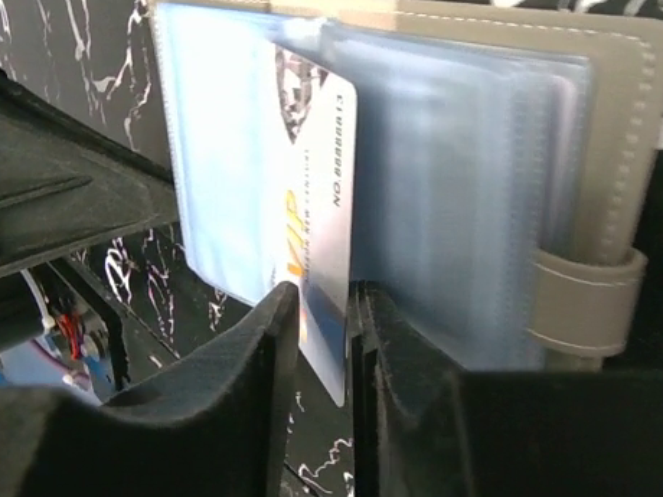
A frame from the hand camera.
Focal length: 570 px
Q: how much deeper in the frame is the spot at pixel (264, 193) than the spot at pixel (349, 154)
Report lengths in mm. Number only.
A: 41
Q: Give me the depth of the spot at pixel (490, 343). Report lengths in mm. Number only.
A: 123
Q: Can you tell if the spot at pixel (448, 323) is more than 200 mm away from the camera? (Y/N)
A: N
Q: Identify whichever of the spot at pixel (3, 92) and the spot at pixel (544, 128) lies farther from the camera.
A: spot at pixel (3, 92)
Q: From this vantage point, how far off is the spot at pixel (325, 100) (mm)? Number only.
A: 126
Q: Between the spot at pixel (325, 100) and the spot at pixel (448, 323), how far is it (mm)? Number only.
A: 58
